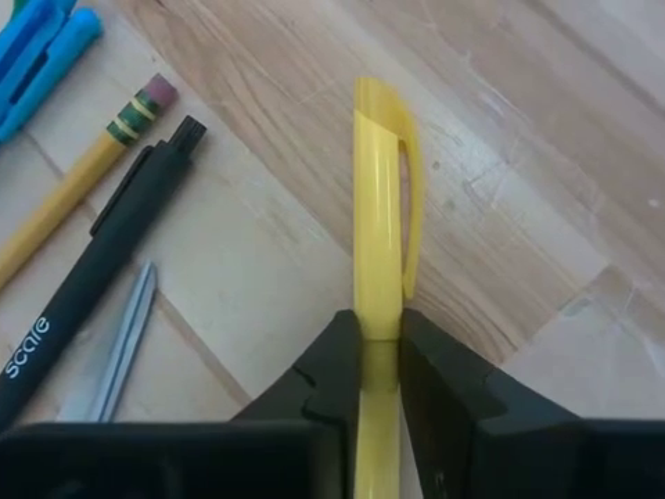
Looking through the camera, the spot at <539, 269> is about 102 millimetres away.
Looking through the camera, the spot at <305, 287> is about 108 millimetres away.
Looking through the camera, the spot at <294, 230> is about 109 millimetres away.
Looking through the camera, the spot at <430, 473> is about 77 millimetres away.
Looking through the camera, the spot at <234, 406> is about 108 millimetres away.
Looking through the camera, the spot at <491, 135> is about 105 millimetres away.
